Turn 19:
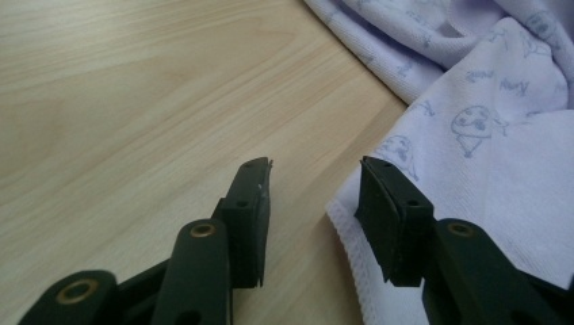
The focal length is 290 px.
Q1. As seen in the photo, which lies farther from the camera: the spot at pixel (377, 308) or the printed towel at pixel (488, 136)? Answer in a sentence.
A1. The printed towel at pixel (488, 136) is deeper.

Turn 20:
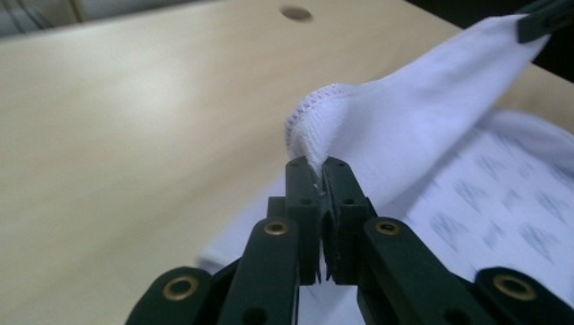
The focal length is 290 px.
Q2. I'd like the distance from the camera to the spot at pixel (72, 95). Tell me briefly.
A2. 264 millimetres.

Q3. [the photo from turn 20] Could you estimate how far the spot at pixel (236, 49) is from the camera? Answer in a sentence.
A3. The camera is 356 millimetres from the spot at pixel (236, 49).

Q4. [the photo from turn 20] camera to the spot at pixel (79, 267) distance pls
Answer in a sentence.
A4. It's 174 millimetres away.

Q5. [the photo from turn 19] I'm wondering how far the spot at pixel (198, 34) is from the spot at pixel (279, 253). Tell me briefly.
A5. ~128 millimetres

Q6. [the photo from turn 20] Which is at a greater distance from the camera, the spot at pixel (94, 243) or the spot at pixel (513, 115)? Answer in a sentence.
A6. It would be the spot at pixel (513, 115).

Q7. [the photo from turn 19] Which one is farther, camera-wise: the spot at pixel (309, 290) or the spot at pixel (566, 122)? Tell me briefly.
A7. Looks like the spot at pixel (566, 122).

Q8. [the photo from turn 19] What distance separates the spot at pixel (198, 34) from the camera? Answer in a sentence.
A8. The spot at pixel (198, 34) sits about 165 millimetres away.

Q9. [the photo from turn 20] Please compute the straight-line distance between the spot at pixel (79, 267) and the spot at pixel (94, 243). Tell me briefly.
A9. Approximately 16 millimetres.

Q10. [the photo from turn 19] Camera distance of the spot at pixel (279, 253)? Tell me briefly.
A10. 118 millimetres from the camera.

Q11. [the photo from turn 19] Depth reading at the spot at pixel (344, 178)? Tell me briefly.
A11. 147 millimetres from the camera.

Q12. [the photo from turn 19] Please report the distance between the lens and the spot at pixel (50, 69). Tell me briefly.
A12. 126 millimetres or so.

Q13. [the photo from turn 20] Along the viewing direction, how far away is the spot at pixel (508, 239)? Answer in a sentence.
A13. The spot at pixel (508, 239) sits about 233 millimetres away.

